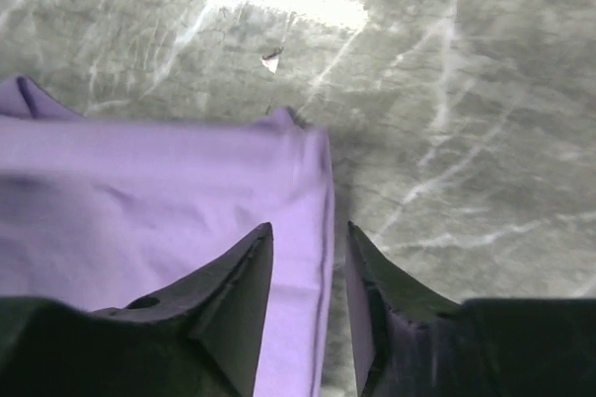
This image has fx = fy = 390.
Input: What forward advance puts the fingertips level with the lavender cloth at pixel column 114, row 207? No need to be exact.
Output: 0.06 metres
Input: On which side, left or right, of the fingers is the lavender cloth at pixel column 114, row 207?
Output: left
